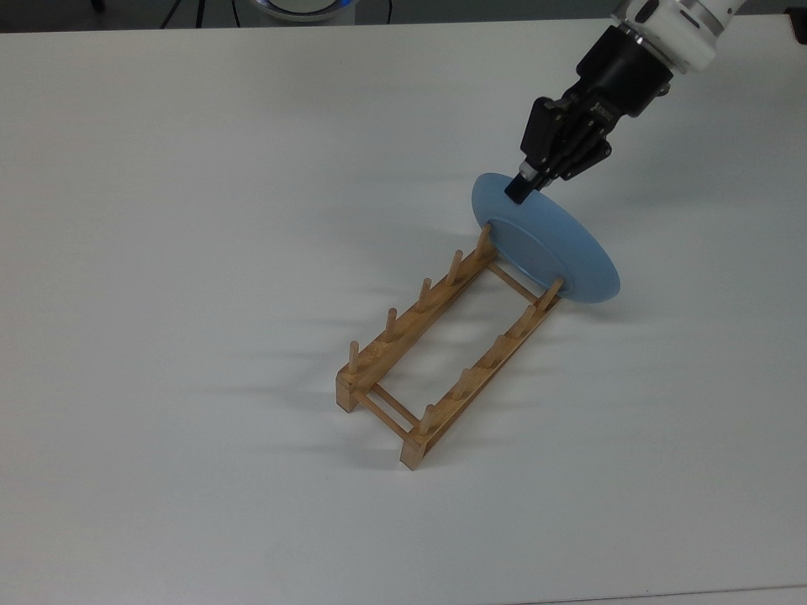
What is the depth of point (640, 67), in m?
0.662
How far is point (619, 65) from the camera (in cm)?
66.6
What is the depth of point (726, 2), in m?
0.637
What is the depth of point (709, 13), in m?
0.637
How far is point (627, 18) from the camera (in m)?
0.665
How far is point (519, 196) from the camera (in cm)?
74.0
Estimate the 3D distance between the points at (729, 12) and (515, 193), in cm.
23.7
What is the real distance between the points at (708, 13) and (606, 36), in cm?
8.4
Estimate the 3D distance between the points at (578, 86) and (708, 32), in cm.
11.4
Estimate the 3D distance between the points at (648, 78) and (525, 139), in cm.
11.8
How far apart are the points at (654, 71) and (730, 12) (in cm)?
7.6
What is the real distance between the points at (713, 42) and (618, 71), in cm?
8.3
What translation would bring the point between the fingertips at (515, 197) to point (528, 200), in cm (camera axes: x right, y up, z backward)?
1.2, -0.3, 0.4
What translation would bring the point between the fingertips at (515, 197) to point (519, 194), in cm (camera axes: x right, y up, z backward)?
0.1, 0.1, 1.4
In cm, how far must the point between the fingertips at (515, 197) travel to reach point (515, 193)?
1.8
